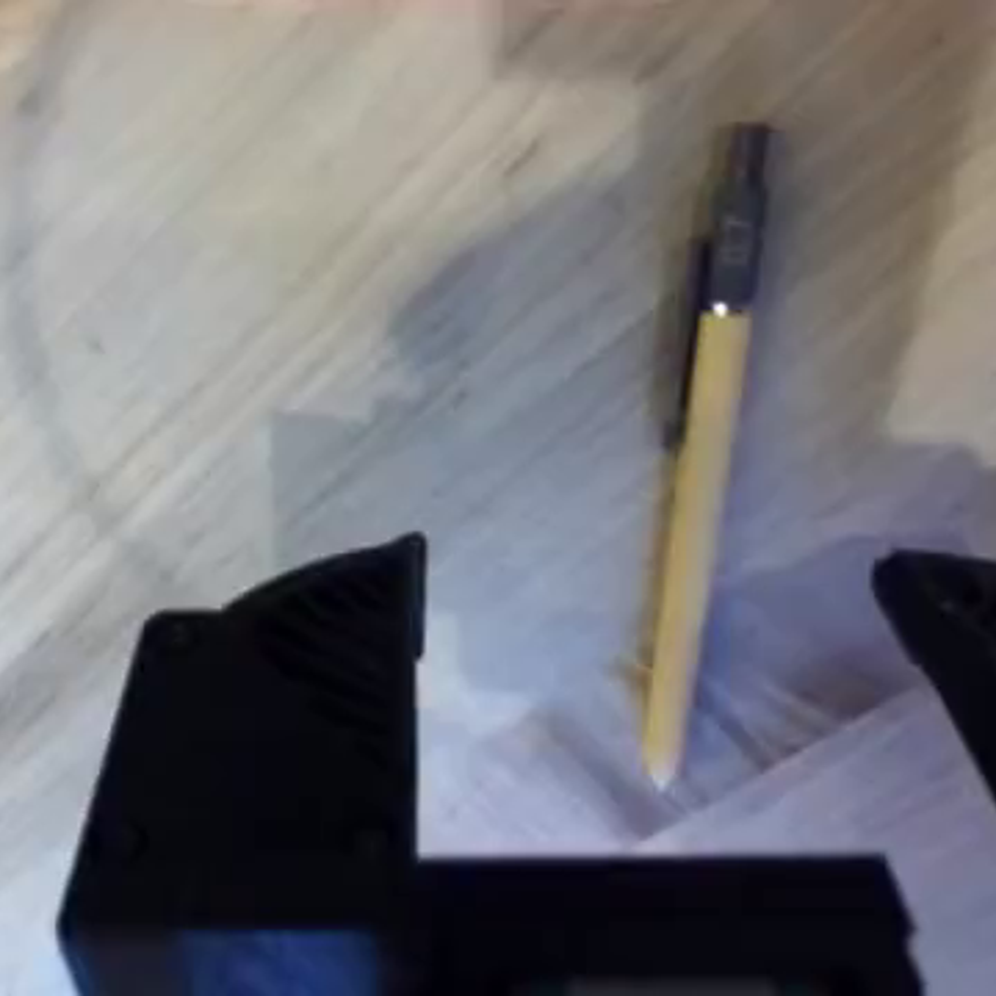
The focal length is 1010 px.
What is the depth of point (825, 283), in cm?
20.0
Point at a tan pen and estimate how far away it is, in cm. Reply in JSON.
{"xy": [737, 233], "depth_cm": 19.1}
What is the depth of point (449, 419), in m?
0.22
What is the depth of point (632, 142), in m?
0.20
